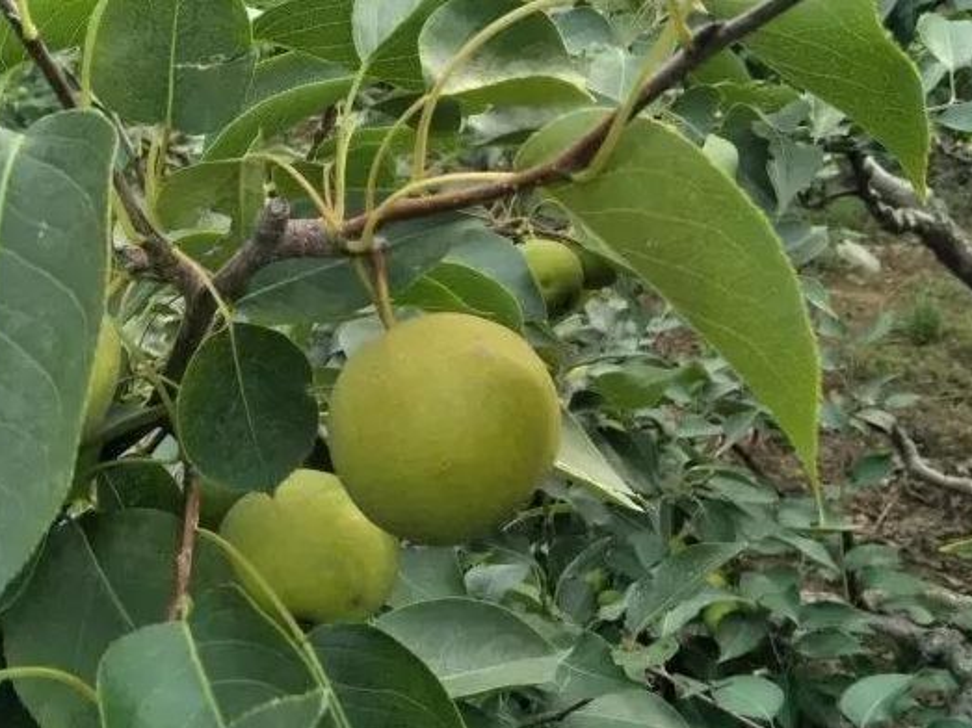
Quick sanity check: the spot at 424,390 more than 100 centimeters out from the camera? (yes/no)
no
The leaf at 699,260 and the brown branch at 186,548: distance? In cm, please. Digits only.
17.6
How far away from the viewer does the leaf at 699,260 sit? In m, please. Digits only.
0.583
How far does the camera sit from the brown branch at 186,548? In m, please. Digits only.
0.656
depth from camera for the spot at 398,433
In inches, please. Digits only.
23.7
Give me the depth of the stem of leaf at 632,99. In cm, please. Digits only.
56.3
